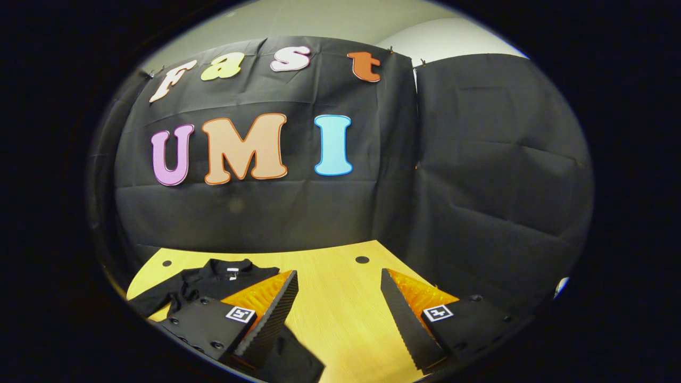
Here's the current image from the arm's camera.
> Would you say the garment at (202, 282) lies more than 0.3 meters from where the camera is? Yes or no?
Yes.
> How far back is the surface at (345, 243) relative to the collar at (223, 268), as seen by the camera? Report lengths in meters. Digits only.
0.295
> Which of the two, the surface at (338, 90) or the surface at (376, 272), is further from the camera?
surface at (338, 90)
> Check the photo: how much farther is the surface at (355, 119) than the surface at (201, 271)? Report lengths in meters. Digits only.
0.239
> How far does the camera sit from the surface at (464, 173)? Report lengths in meters. Digits only.
0.597
> Give the depth of the surface at (200, 201) relative to the camera. Report lengths in meters. Digits only.
0.569
